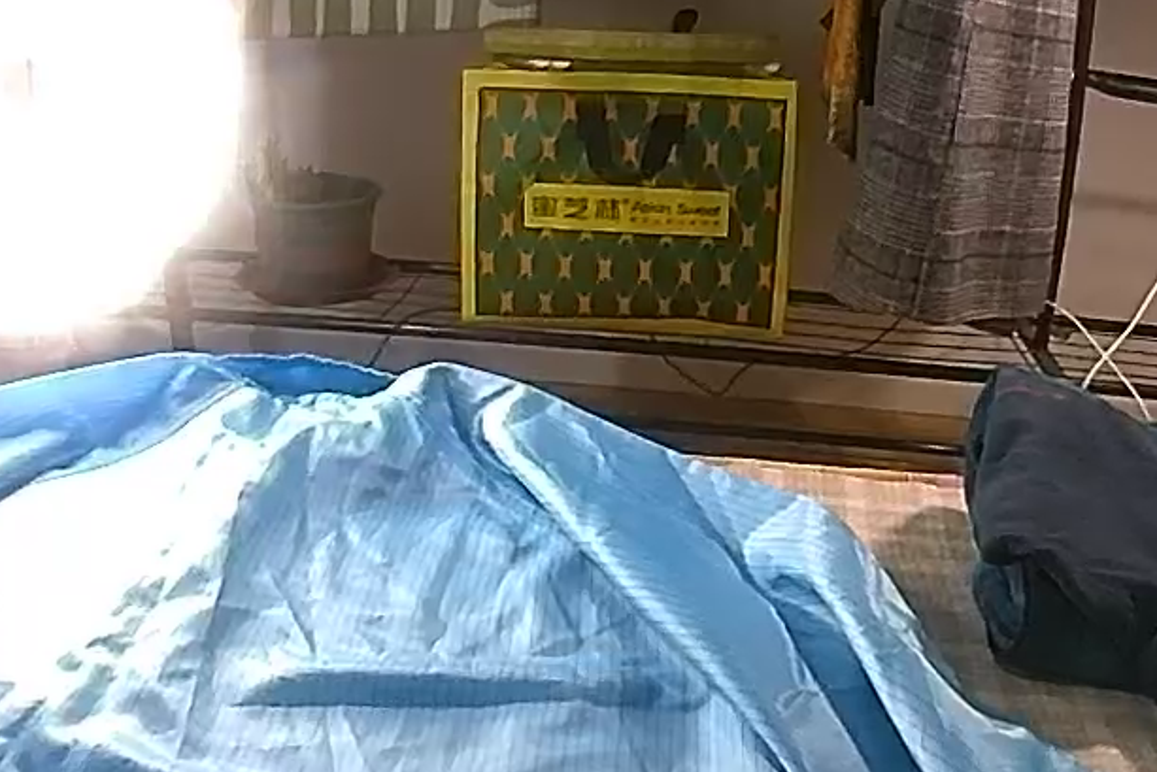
width across the yellow-green box (metres): 0.34
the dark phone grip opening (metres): Can't see any dark phone.
